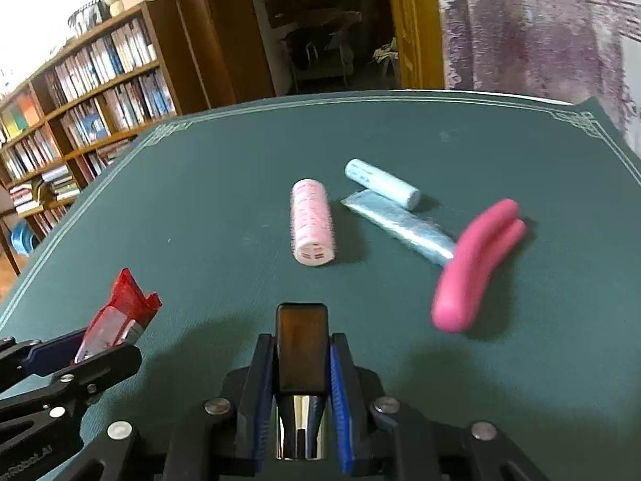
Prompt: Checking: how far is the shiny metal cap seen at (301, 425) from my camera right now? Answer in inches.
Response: 3.8 in

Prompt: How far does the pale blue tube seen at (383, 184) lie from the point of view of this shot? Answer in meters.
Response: 0.241 m

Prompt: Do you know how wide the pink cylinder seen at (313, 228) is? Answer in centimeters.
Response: 2.9 cm

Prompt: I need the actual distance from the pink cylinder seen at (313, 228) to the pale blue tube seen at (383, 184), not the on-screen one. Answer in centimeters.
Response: 7.4 cm

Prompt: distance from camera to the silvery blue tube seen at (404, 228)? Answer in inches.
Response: 8.3 in

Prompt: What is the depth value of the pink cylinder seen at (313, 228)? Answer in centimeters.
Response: 21.1 cm

